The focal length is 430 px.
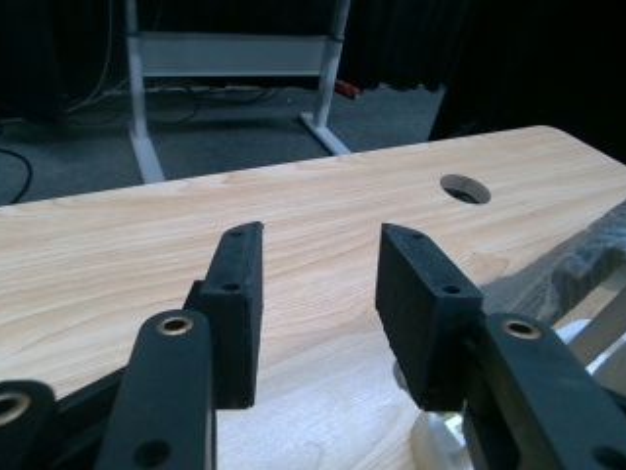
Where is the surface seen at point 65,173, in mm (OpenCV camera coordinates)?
(-797, -199, 1306)

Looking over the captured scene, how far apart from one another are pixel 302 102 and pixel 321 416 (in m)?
1.950

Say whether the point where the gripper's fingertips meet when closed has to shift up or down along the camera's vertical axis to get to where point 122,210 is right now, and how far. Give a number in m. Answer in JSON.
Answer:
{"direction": "up", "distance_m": 0.026}

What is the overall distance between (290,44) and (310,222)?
4.548 ft

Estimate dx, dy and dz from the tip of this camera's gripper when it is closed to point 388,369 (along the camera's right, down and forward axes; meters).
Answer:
(0.043, 0.071, 0.138)

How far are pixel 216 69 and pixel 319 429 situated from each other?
4.871 ft

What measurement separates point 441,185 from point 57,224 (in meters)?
0.346

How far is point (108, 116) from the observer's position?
1622mm

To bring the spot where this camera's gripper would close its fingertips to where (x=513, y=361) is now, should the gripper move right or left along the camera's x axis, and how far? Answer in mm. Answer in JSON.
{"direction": "right", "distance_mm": 28}

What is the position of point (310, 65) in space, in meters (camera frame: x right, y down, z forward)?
(-0.013, -0.652, 1.638)

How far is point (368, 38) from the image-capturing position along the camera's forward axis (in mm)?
2125

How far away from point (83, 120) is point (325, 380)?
1.679 metres

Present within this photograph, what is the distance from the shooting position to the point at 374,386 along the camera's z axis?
24.2 cm

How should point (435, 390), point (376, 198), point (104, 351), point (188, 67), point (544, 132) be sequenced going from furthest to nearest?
point (188, 67), point (544, 132), point (376, 198), point (104, 351), point (435, 390)

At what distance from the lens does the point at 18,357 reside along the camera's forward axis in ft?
0.691

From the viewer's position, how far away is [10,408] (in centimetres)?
5.2

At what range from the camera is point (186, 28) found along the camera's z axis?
167.9 cm

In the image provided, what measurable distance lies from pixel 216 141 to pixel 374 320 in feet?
4.788

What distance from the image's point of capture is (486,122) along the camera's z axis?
1.395 m

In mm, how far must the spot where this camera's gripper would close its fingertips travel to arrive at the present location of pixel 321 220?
233

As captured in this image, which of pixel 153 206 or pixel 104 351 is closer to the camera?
pixel 104 351

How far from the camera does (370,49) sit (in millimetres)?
2176

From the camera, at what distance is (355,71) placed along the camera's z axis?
2218 mm

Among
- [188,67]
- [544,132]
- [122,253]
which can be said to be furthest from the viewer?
[188,67]

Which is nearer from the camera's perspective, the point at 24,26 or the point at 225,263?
the point at 225,263

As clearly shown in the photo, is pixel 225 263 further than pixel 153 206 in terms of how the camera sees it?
No

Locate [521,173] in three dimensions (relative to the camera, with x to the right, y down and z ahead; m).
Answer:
(0.221, -0.066, 0.469)
